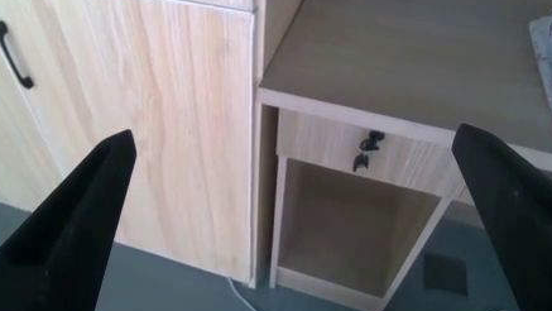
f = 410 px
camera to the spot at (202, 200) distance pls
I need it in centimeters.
Approximately 84.4 centimeters

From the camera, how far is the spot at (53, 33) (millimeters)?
Approximately 628 millimeters

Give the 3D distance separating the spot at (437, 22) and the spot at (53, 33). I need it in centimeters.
Approximately 62.9 centimeters

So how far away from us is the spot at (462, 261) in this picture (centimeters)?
Approximately 119.0 centimeters

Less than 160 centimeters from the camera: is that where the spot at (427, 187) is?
Yes

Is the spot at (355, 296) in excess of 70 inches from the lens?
No

